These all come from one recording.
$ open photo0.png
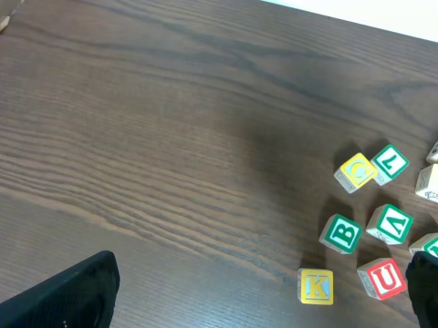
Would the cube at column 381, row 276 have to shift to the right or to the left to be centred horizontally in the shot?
left
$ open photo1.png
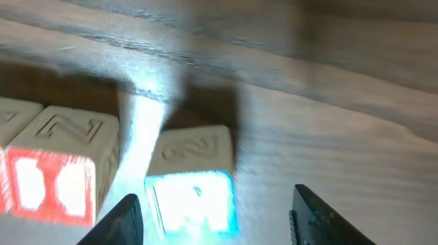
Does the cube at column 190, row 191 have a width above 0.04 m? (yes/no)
no
